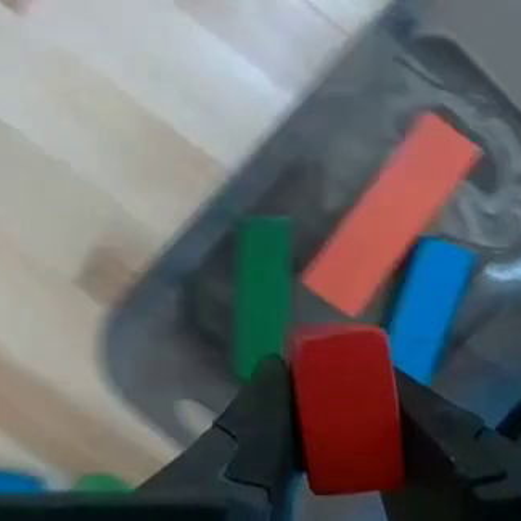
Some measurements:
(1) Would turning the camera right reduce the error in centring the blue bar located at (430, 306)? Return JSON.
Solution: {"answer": "yes"}
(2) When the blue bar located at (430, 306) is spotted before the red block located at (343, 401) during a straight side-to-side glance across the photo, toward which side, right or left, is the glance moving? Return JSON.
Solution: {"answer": "left"}
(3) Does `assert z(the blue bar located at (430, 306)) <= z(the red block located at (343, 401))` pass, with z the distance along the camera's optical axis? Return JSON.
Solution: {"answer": "no"}
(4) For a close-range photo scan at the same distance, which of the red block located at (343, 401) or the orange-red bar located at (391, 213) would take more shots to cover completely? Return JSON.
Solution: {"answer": "the orange-red bar"}
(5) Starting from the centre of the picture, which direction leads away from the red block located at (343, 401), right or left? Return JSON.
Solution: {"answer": "left"}
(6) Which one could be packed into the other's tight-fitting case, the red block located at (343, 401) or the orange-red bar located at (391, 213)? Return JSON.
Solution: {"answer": "the red block"}
